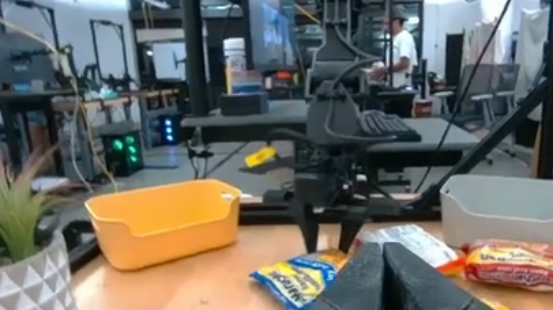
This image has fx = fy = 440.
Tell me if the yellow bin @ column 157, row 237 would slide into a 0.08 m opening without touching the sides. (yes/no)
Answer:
No
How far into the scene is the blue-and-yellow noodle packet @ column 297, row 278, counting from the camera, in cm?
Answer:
51.3 cm
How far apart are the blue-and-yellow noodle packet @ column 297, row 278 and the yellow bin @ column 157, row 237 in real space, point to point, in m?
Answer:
0.212 m
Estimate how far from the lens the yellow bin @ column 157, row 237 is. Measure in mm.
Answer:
587 mm
